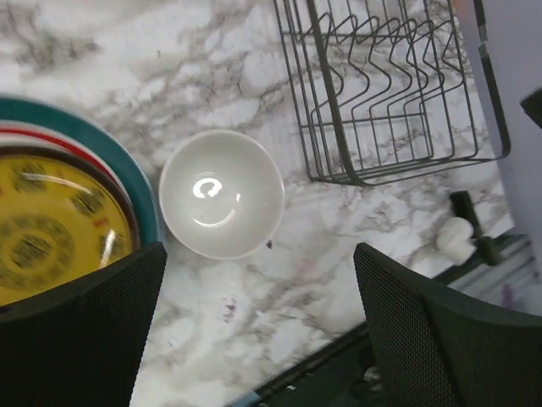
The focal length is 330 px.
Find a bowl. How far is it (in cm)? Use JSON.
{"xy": [221, 191], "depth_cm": 35.4}
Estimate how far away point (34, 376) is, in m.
0.069
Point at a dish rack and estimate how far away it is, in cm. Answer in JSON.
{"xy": [383, 88], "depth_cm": 46.6}
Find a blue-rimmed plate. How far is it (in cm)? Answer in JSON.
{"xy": [25, 110], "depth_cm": 23.9}
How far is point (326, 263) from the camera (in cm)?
40.5
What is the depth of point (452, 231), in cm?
46.3
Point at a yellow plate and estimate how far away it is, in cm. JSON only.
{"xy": [69, 224], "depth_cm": 25.6}
